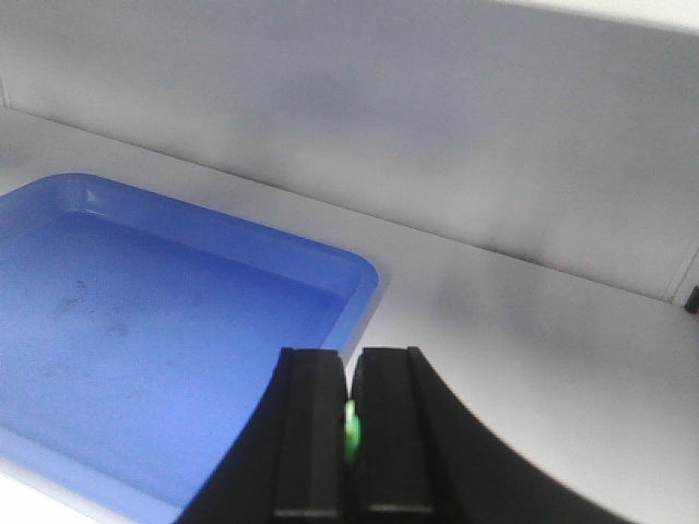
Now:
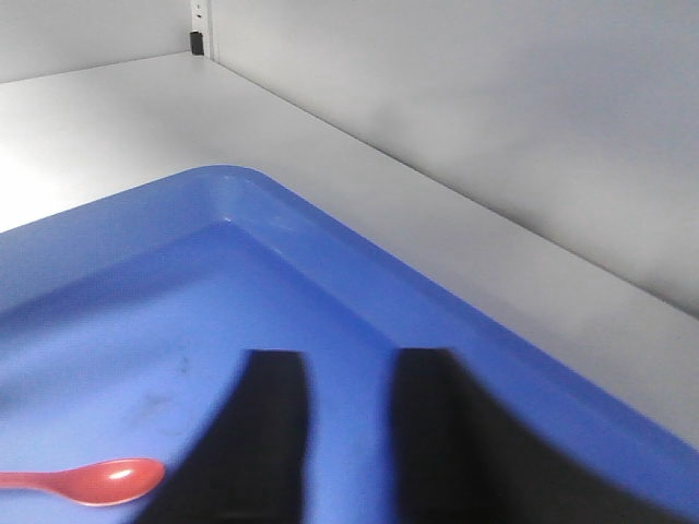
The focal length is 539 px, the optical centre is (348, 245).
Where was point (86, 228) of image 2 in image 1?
out of view
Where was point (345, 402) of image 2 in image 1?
[184, 280]
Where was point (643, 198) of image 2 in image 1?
[327, 152]
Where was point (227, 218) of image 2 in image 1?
[76, 208]
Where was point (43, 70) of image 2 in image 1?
out of view
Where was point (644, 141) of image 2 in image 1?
[319, 121]
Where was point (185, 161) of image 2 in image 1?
[20, 181]
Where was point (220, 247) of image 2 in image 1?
[75, 225]
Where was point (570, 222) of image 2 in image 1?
[297, 175]
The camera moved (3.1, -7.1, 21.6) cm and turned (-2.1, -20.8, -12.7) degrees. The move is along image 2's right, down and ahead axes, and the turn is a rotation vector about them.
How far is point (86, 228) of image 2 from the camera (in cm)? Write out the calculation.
In image 1: out of view, so can't triangulate
Depth by eye ≈ 28.7 cm
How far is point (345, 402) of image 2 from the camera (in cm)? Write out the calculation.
In image 1: (184, 280)
Lens distortion: small
Corrected for the turn = (184, 280) rotated by (2.1, 20.8, 12.7) degrees = (382, 245)
Parallax in y = 245 - 402 = -157 px
Pixels from centre = 245 - 245 = 0 px
Depth = (focal length × move down - pixels from centre × move ahead) / parallax = (539 × (-7.1) - 0 × 21.6) / (-157) = (-3826.9 - 0) / (-157) = -3826.9 / (-157) = 24.4 cm
